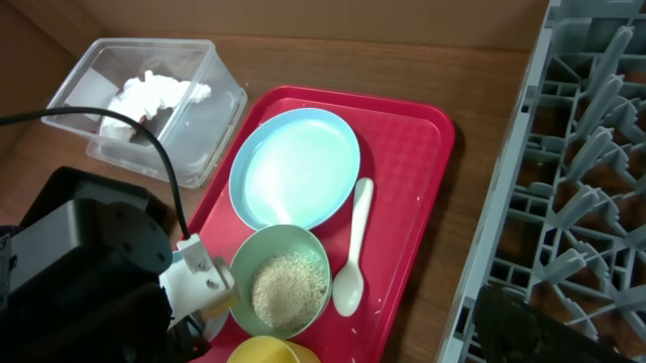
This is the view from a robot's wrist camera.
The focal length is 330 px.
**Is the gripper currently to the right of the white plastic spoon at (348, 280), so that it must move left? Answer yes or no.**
no

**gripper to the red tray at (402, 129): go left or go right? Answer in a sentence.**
To grasp the red tray, the jaws have to slide right.

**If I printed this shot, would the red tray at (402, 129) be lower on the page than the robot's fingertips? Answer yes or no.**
No.

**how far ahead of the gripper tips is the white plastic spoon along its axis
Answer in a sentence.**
The fingertips would draw level with the white plastic spoon after a forward move of 208 millimeters.

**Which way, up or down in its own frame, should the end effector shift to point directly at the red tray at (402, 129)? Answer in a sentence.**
In the gripper frame, pointing straight at the red tray at (402, 129) requires the gripper to move down.

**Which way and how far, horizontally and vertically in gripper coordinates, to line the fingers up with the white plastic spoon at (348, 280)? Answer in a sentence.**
The alignment correction needed for the white plastic spoon at (348, 280) in the gripper frame is 30 millimeters right and 176 millimeters down.

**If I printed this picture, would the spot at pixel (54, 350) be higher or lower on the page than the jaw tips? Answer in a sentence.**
In the picture, the spot at pixel (54, 350) appears lower than the jaw tips.

